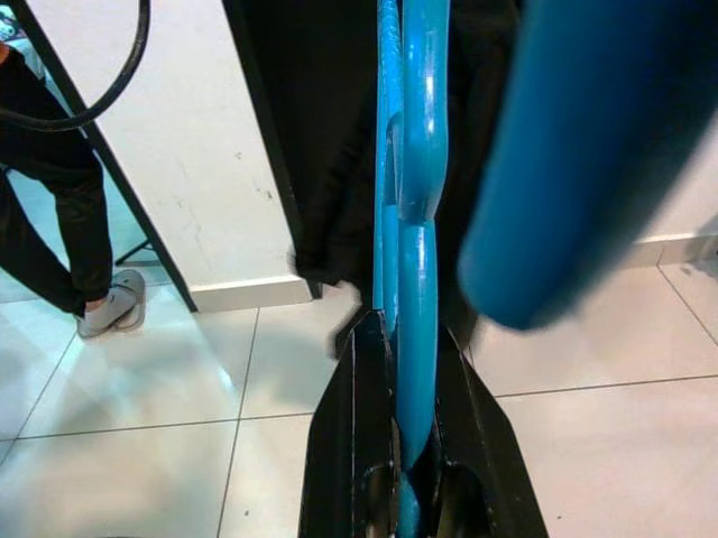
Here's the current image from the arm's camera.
i need the depth for the blue bar at (405,225)
(in cm) Format: JSON -> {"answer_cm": 6.8}
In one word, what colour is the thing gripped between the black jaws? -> Blue
Guess how far the spot at pixel (655,497) is from the lens. (in cm) Format: JSON -> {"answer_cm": 80.9}
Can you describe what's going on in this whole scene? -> A black gripper holds a glossy blue tubular object, with another blurry blue shape close to the camera on the right. Behind them are a pale tiled floor, a white wall and some dark material. On the left, a person in dark trousers and grey slip-on shoes is partly visible.
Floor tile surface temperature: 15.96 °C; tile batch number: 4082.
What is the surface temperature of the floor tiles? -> The floor tiles have a surface temperature of 15.96 °C.
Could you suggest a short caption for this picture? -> Gripper at work over a tiled floor
